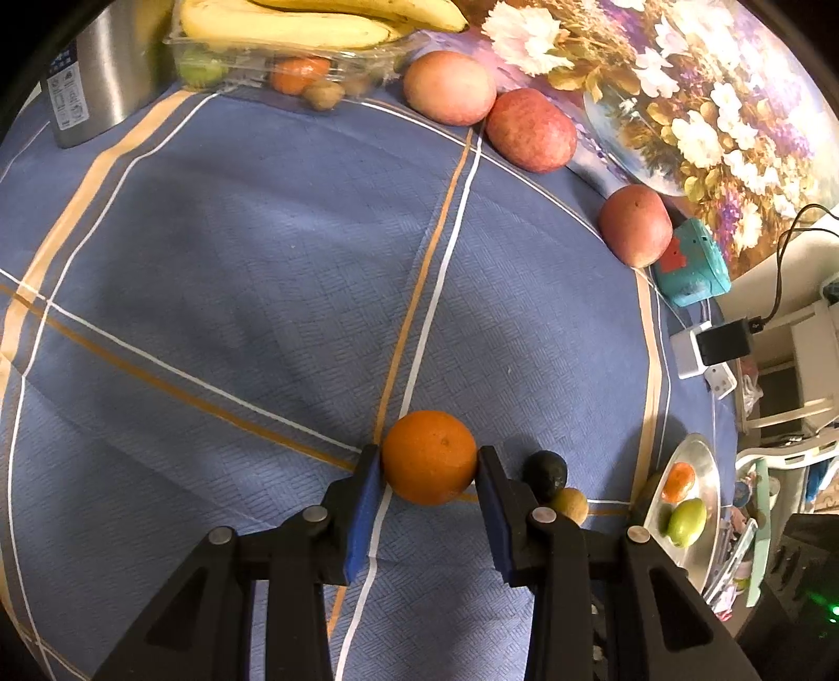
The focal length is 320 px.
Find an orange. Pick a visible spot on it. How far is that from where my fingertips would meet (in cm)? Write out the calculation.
Where the fingertips would meet: at (423, 452), depth ≈ 13.1 cm
Orange: at (429, 452), depth ≈ 10.8 cm
Forward = object depth - fingertip depth = 10.8 - 13.1 = -2.3 cm
Right of the fingertips ≈ 0.2 cm
Down from the fingertips ≈ -0.6 cm
Distance = √(forward² + right² + down²) = √((-2.3)² + 0.2² + (-0.6)²) = 2.4 cm
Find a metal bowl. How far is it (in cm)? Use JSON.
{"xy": [695, 450], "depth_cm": 21.7}
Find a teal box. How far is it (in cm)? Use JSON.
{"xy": [691, 273], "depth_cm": 24.8}
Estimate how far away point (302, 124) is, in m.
0.151
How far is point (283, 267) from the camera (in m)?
0.132
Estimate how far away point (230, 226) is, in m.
0.124
